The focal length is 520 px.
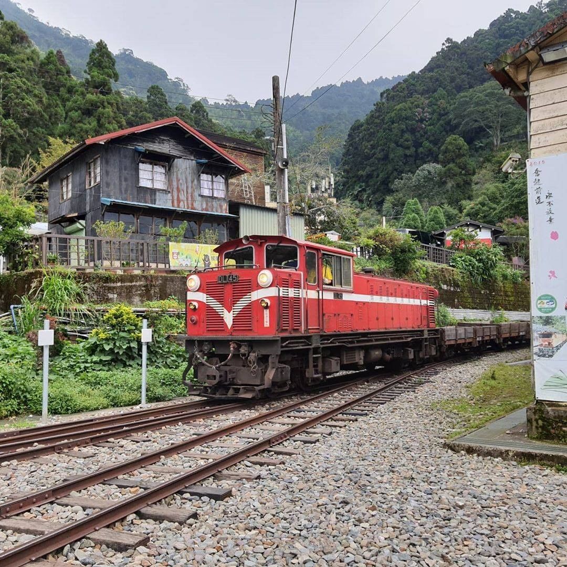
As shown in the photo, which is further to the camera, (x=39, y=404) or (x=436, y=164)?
(x=436, y=164)

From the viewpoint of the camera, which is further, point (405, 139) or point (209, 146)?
point (405, 139)

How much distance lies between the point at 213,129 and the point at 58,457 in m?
55.2

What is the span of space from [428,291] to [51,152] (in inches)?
1261

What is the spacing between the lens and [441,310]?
2491cm

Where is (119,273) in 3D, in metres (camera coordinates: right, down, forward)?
(-5.06, -0.32, 15.99)

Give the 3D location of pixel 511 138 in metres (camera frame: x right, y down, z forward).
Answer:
(29.51, -18.78, 67.06)

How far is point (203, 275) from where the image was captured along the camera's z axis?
10586 millimetres

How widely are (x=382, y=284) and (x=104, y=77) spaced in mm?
43116

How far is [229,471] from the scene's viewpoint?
224 inches

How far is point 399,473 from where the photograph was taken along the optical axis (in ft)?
18.1

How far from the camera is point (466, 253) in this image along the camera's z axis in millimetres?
34719

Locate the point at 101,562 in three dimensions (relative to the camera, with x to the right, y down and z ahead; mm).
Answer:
(-1250, 1917, 3561)

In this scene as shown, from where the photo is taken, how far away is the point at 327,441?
708 centimetres

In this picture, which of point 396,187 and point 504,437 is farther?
point 396,187

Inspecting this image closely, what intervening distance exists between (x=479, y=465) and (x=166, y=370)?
7954 mm

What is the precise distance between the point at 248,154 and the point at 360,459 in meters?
34.7

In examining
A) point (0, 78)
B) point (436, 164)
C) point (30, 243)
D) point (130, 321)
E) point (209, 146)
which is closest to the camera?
point (130, 321)

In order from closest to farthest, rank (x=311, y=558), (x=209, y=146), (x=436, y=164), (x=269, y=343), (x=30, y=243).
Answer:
(x=311, y=558), (x=269, y=343), (x=30, y=243), (x=209, y=146), (x=436, y=164)

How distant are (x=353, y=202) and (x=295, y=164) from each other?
31398 millimetres

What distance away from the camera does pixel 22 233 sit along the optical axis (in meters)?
16.2

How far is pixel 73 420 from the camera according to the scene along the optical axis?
884 centimetres

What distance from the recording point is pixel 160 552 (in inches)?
147
